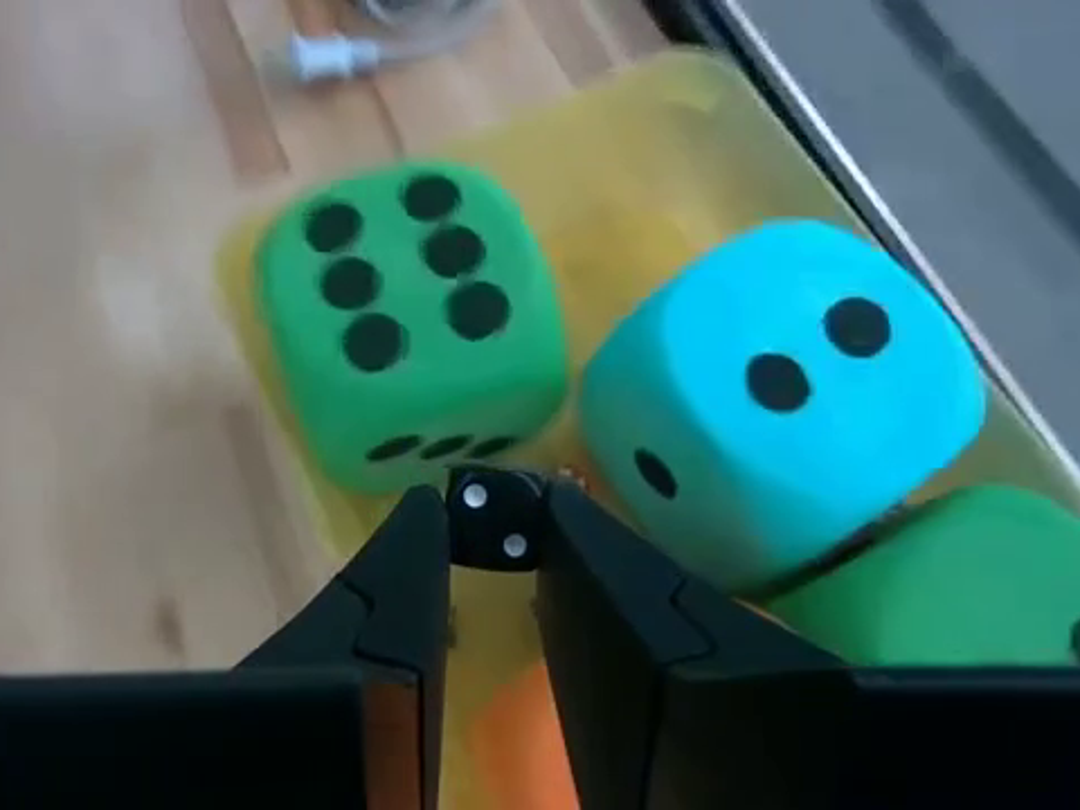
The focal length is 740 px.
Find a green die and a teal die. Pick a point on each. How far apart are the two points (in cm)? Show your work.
Green die: pixel (408, 320), depth ≈ 19.2 cm
Teal die: pixel (777, 401), depth ≈ 18.2 cm
Gap in the image plane ≈ 9.5 cm
Depth gap = 19.2 - 18.2 = 1.0 cm
Total distance = √(gap in the image plane² + depth gap²) = √(9.5² + 1.0²) = 9.6 cm
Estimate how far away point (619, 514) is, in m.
0.257
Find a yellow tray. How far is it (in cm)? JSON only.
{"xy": [709, 102], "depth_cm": 25.9}
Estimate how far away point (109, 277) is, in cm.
29.5
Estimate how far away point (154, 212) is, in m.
0.307
